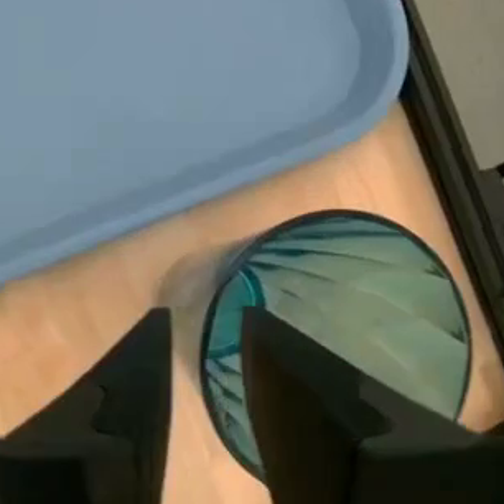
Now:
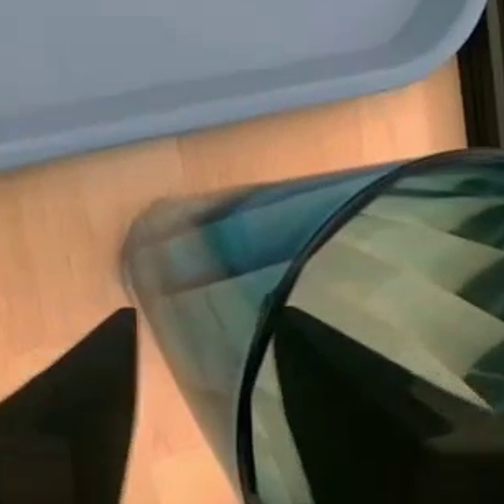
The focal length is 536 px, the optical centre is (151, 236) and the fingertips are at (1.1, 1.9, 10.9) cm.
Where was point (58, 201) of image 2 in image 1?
[107, 276]
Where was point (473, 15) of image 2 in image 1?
[400, 74]
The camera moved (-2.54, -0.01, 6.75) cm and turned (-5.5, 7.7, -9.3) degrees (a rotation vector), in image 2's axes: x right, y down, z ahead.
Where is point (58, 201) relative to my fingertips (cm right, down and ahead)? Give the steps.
In image 1: (107, 276)
Lens distortion: small
With the camera's turn undone = (107, 276) rotated by (5.5, -7.7, 9.3) degrees = (32, 211)
Shift in x = 32 - 58 = -26 px
Pixels from centre = 32 - 151 = -119 px
Depth = (focal length × move right - pixels from centre × move ahead) / shift = (536 × (-2.54) - (-119) × 6.75) / (-26) = (-1361.44 - (-803.25)) / (-26) = -558.19 / (-26) = 21.5 cm
Right of the camera = (x - centre x) × depth / focal length = (58 - 151) × 21.5 / 536 = -3.7 cm
Down from the camera = (y - centre y) × depth / focal length = (201 - 236) × 21.5 / 536 = -1.4 cm
Offset = (right, down, depth) - fingertips = (-3.7, -1.4, 21.5) - (1.1, 1.9, 10.9) = (-4.8, -3.3, 10.6) cm
Between the fingers? no
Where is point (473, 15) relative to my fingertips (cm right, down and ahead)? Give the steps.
In image 1: (400, 74)
Lens distortion: small
With the camera's turn undone = (400, 74) rotated by (5.5, -7.7, 9.3) degrees = (349, 63)
Shift in x = 349 - 473 = -124 px
Pixels from centre = 349 - 151 = 198 px
Depth = (focal length × move right - pixels from centre × move ahead) / shift = (536 × (-2.54) - 198 × 6.75) / (-124) = (-1361.44 - 1336.5) / (-124) = -2697.94 / (-124) = 21.8 cm
Right of the camera ≈ 13.3 cm
Down from the camera ≈ -9.1 cm
Offset = (right, down, depth) - fingertips = (13.3, -9.1, 21.8) - (1.1, 1.9, 10.9) = (12.2, -11.0, 10.9) cm
Between the fingers? no
